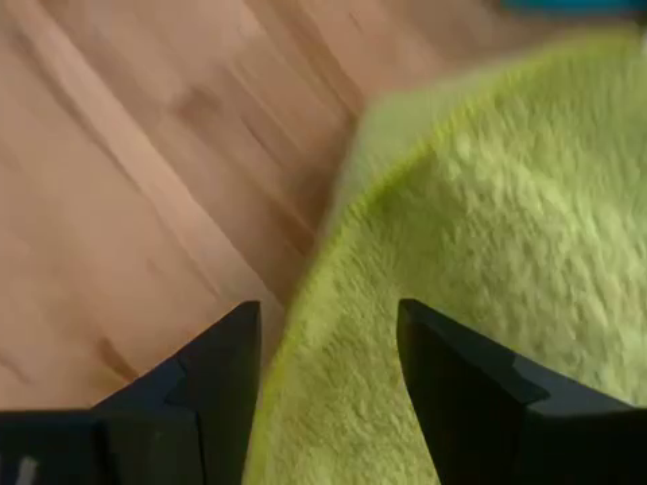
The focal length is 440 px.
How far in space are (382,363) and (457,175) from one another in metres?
0.054

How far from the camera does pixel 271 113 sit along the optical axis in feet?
0.385

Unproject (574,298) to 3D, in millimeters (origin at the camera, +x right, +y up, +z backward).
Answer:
(66, -15, -120)

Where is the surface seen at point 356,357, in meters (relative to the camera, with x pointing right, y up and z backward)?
(0.009, -0.031, -0.120)

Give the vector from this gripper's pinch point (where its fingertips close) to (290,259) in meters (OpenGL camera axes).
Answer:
(-0.012, 0.014, -0.010)

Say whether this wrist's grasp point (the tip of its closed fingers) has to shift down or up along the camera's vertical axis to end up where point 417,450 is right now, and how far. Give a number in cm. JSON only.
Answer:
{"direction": "down", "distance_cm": 3.9}

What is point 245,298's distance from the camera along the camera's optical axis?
119 mm

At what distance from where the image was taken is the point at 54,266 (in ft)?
0.376

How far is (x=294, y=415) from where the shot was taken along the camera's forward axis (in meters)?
0.119

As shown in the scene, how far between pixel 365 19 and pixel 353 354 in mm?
90

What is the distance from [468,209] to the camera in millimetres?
116

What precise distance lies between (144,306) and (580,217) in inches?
4.71

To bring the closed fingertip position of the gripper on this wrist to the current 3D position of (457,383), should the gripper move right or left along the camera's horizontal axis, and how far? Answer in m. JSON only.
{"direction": "right", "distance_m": 0.020}

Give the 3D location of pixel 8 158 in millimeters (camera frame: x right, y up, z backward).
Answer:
(-85, 23, -112)

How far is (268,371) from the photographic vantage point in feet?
0.394

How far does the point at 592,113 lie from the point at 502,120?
0.025m

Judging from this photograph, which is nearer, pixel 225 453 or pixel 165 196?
pixel 225 453

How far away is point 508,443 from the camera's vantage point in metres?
0.064

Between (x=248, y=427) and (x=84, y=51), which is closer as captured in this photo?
(x=248, y=427)

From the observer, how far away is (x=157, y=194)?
116 millimetres

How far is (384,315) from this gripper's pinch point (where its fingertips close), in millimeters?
18

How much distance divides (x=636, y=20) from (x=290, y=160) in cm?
10.1

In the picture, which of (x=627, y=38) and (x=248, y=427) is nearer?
(x=248, y=427)

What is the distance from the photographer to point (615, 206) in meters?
0.123

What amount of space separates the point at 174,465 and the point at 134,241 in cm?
8.1
